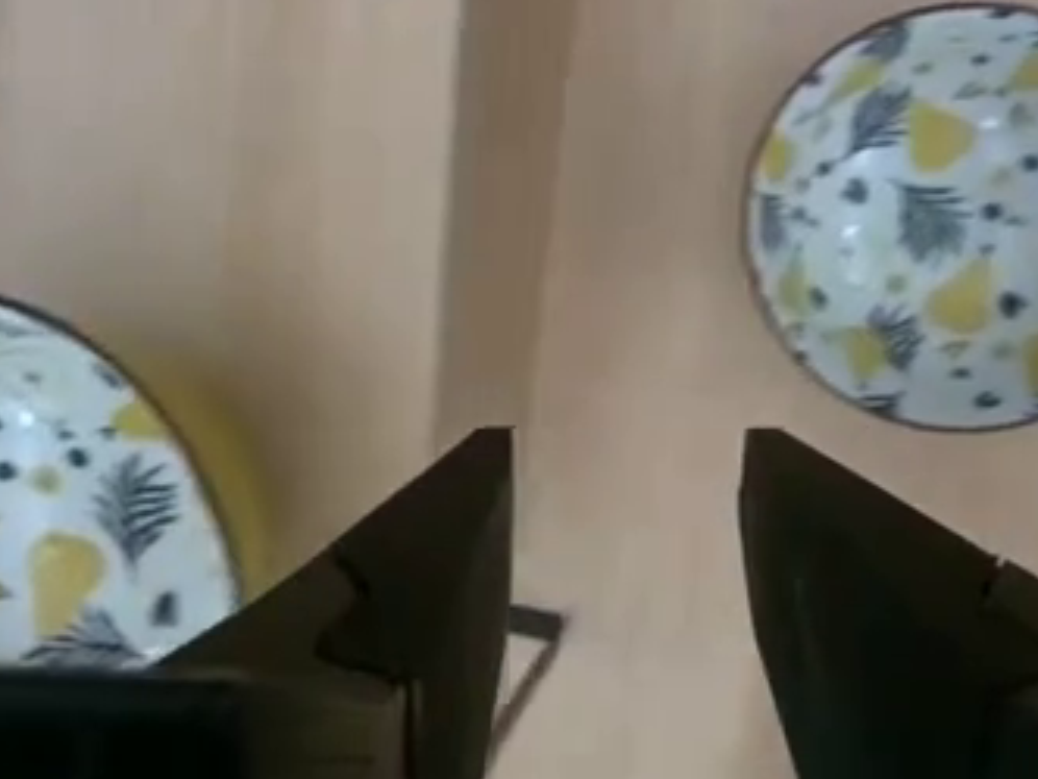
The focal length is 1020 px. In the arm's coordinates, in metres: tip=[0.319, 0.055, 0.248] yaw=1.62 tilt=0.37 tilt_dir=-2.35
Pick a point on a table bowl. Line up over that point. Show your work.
Table bowl: pixel (970, 214)
Spot straight below the gripper: (738, 300)
Error right in the image ≈ 0.076 m
Error up in the image ≈ 0.030 m
Image right, in the arm's axes = (cos(yaw), sin(yaw)) = (cos(1.62), sin(1.62)) = (-0.049, 0.999)
Image up, in the arm's axes = (-sin(yaw), cos(yaw)) = (-0.999, -0.049)
Move = error right · image right + error up · image up = 0.076 · (-0.049, 0.999) + 0.030 · (-0.999, -0.049) = (-0.034, 0.074) m
Goal = tip + move = (0.319, 0.055) + (-0.034, 0.074) = (0.285, 0.129) m
Length of the move = √((-0.034)² + 0.074²) = 0.081 m
Lined up already (within 0.02 m)? 0.081 ≥ 0.02, so no
